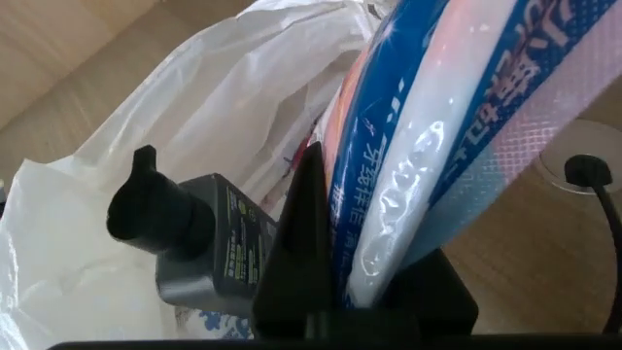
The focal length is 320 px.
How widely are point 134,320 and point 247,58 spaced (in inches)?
7.75

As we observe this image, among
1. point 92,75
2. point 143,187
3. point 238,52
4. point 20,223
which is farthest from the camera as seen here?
point 92,75

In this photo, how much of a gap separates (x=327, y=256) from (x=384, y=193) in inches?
1.03

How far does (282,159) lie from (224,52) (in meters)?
0.099

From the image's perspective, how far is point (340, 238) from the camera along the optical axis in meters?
0.079

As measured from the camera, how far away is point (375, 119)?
0.221 feet

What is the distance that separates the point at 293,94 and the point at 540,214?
21.6 centimetres

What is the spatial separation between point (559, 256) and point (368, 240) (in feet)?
0.661

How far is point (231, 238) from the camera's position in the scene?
16.1cm

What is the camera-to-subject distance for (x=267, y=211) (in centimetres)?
26.4

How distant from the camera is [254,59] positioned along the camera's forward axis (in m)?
0.255

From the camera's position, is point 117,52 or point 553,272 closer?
point 553,272

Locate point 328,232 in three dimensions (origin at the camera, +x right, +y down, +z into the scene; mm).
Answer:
(5, 16, 85)

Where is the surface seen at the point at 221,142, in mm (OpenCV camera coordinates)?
(-78, -27, 278)

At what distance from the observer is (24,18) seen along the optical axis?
423 millimetres

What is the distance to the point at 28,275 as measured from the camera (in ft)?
0.532

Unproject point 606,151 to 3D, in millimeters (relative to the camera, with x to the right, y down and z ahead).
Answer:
(212, -16, 225)

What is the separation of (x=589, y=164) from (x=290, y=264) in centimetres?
25.0

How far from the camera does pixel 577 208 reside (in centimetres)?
21.1

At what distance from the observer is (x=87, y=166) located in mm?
245

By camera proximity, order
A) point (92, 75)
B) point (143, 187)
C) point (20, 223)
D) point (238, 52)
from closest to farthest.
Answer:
point (143, 187)
point (20, 223)
point (238, 52)
point (92, 75)

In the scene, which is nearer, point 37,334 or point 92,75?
point 37,334

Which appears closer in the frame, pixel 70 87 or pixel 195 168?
pixel 195 168
